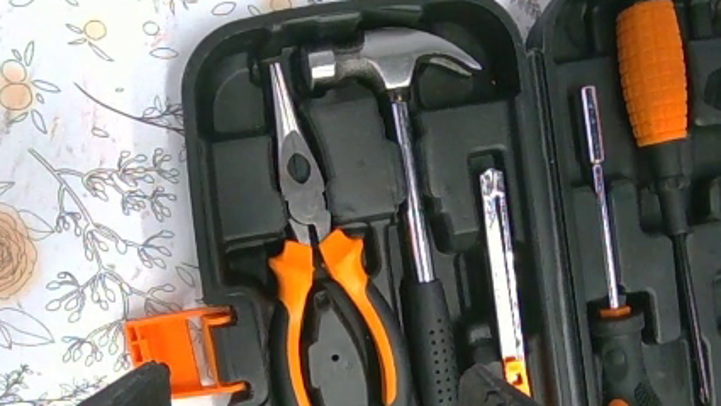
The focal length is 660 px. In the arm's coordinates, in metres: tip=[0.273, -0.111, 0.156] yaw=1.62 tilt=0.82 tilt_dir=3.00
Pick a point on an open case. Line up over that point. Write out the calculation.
Open case: pixel (207, 118)
Where the gripper would land: (259, 321)
Offset right in the picture ≈ -0.019 m
Offset up in the picture ≈ 0.080 m
Picture right, in the arm's axes = (cos(yaw), sin(yaw)) = (cos(1.62), sin(1.62)) = (-0.049, 0.999)
Picture up, in the arm's axes = (-sin(yaw), cos(yaw)) = (-0.999, -0.049)
Move = offset right × picture right + offset up × picture up = -0.019 × (-0.049, 0.999) + 0.080 × (-0.999, -0.049) = (-0.079, -0.023) m
Target = tip + move = (0.273, -0.111) + (-0.079, -0.023) = (0.194, -0.134) m
Distance to move = √((-0.079)² + (-0.023)²) = 0.082 m
Already lined up (within 0.02 m)? 0.082 ≥ 0.02, so no
